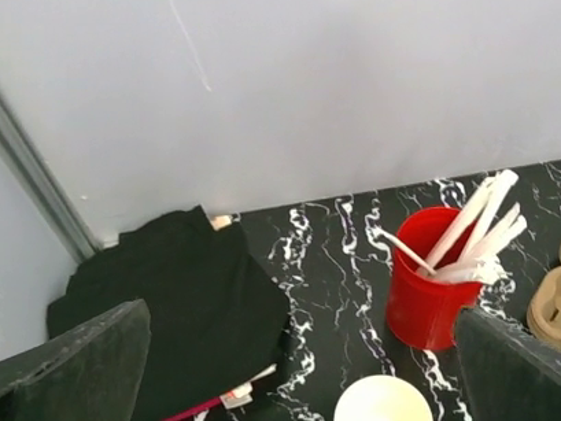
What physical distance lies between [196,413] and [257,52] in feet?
1.40

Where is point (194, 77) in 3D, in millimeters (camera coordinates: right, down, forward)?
(-98, -151, 629)

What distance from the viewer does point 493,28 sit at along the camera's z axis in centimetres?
63.1

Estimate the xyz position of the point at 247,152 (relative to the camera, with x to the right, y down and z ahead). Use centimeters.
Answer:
(-4.3, -7.6, 73.1)

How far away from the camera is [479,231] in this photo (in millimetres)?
565

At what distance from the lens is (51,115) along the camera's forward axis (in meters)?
0.64

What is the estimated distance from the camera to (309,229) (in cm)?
79.1

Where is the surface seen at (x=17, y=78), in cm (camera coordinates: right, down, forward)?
(-28.4, -14.1, 60.1)

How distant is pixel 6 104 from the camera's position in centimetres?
62.1

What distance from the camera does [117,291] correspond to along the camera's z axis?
0.68 metres

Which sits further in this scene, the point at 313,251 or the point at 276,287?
the point at 313,251

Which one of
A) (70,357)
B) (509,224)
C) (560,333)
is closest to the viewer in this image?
(70,357)

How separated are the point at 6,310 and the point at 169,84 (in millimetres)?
306

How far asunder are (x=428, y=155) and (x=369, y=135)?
0.11m

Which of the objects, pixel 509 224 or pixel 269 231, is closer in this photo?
pixel 509 224

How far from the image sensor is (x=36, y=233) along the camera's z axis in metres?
0.68

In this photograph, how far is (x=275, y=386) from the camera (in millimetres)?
641

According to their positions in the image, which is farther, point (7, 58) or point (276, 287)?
point (276, 287)

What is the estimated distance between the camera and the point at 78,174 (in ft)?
2.35

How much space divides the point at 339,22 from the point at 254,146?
200 millimetres

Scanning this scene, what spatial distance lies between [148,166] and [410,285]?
1.239 ft

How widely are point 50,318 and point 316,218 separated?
0.39 m

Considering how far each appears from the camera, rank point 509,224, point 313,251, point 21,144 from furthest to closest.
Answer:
point 313,251, point 21,144, point 509,224
